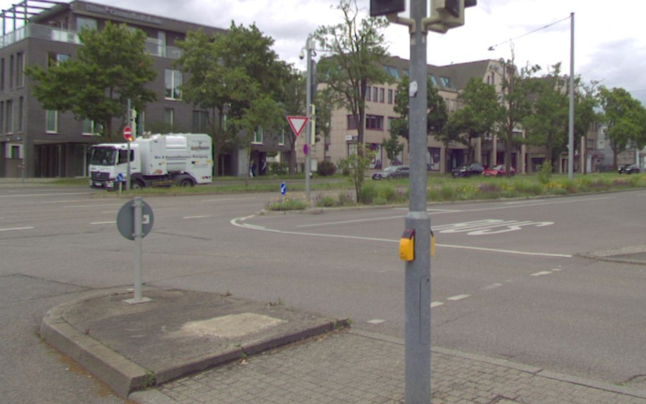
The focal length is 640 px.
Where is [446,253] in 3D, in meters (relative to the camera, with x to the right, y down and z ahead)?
(1.89, 0.77, 9.68)

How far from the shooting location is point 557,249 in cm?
1010

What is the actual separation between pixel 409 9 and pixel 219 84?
43.4 m

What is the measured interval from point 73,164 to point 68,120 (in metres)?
3.79

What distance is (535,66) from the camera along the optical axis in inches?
2218

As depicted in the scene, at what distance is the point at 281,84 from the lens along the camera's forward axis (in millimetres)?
49008

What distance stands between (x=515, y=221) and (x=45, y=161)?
52.1 m

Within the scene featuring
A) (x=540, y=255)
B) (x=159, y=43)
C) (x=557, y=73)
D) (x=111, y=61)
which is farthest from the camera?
(x=557, y=73)

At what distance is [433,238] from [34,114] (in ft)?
152

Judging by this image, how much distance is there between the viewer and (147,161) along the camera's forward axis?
111ft

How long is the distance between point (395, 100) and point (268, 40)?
101ft

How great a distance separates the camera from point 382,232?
13.1 m

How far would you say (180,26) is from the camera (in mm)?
59708

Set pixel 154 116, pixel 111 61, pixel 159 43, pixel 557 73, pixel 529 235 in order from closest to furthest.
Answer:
1. pixel 529 235
2. pixel 111 61
3. pixel 154 116
4. pixel 159 43
5. pixel 557 73

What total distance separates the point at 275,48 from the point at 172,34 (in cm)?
1531

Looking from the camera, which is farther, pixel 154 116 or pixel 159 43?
pixel 159 43

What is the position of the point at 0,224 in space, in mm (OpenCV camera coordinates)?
(-7708, 495, 16291)

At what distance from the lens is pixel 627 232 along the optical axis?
11.9 meters

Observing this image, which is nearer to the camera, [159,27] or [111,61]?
[111,61]

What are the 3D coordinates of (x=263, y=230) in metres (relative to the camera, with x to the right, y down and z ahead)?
(-1.25, 0.59, 13.97)

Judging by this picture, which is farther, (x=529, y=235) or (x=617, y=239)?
(x=529, y=235)

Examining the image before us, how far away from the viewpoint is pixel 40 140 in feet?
194

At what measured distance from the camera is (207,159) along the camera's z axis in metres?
36.8
